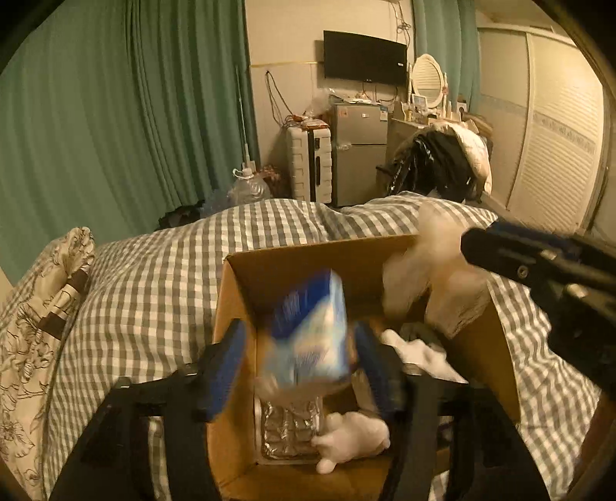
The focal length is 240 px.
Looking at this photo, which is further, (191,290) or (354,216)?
(354,216)

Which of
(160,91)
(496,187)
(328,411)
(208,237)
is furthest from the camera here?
(496,187)

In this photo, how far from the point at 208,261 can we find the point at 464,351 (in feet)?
0.997

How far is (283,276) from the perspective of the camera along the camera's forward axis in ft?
0.690

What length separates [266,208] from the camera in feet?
1.250

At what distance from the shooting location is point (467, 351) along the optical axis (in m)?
0.165

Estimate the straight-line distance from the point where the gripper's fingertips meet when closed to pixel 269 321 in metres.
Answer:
0.136

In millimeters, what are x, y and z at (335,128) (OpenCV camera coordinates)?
(250, -912, 1410)

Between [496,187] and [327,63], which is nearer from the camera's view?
[327,63]

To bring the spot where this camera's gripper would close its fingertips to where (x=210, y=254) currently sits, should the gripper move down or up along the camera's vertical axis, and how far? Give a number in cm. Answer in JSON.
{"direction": "up", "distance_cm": 4.7}

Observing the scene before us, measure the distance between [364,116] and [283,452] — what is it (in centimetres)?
175.3

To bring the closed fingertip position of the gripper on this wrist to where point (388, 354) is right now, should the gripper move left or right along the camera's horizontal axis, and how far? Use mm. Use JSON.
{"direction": "right", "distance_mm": 36}

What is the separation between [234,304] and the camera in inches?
7.69

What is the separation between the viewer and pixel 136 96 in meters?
1.175

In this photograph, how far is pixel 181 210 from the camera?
1.872 m

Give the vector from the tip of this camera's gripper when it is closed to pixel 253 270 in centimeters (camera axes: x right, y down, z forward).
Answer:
(-3.8, -2.9, 7.1)

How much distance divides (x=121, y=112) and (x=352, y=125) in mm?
1637

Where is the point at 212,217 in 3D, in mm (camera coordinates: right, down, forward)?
(-135, -71, 350)

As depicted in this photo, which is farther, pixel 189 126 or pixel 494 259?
pixel 189 126

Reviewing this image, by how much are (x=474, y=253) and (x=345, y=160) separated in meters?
1.636

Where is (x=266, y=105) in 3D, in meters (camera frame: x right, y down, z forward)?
(-0.253, -1.232, 1.546)

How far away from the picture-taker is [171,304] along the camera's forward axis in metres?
0.237

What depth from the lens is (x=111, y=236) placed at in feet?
3.261

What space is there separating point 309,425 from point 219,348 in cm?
15.9

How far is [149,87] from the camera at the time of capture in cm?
119.4

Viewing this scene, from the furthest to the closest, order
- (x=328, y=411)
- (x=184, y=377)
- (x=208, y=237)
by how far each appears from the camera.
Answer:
(x=208, y=237), (x=328, y=411), (x=184, y=377)

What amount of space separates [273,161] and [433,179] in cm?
133.8
